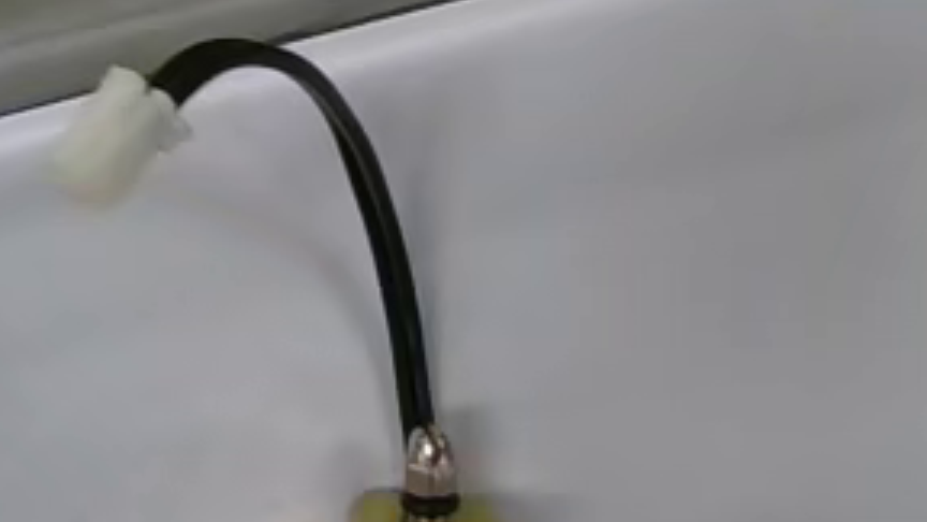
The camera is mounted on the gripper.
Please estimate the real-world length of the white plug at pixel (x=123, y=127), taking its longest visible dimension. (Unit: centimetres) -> Approx. 1.4 cm.
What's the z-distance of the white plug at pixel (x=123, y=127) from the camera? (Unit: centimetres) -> Approx. 12.5 cm.
